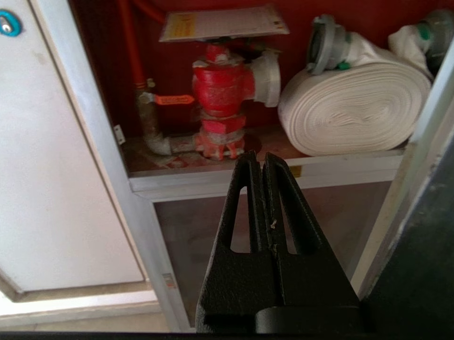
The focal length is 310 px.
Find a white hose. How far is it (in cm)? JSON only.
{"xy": [348, 110], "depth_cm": 61.2}
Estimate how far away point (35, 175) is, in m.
0.86
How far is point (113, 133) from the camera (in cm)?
54.9
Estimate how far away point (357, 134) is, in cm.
64.2
